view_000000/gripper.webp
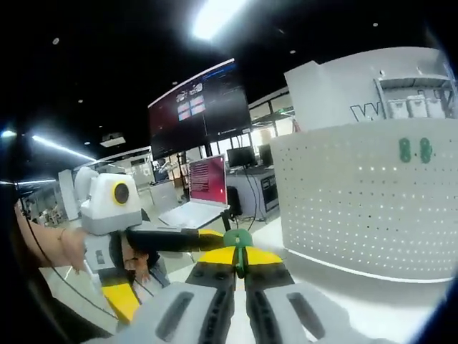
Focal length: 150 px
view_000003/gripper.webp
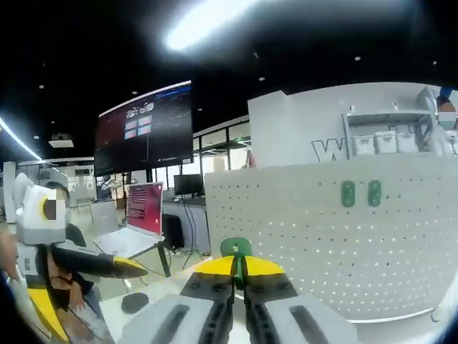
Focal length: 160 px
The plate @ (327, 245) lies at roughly 9.4 inches from the camera.
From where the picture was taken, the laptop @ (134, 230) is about 27.8 inches away.
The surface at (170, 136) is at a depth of 23.5 inches.
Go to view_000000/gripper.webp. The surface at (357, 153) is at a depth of 9.0 inches.
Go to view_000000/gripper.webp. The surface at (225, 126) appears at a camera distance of 23.3 inches.
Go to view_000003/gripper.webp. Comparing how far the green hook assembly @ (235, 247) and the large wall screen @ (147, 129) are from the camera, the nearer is the green hook assembly.
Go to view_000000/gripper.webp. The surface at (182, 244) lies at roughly 6.3 inches from the camera.
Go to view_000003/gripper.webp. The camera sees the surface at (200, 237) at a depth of 96.2 inches.
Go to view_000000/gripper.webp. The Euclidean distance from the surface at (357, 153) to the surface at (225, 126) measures 19.3 inches.
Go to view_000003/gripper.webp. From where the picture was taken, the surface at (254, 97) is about 117.9 inches away.
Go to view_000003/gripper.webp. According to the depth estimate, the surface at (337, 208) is 9.1 inches from the camera.
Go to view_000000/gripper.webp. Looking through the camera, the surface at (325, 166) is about 11.7 inches away.
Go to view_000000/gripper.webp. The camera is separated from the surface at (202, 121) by 24.6 inches.
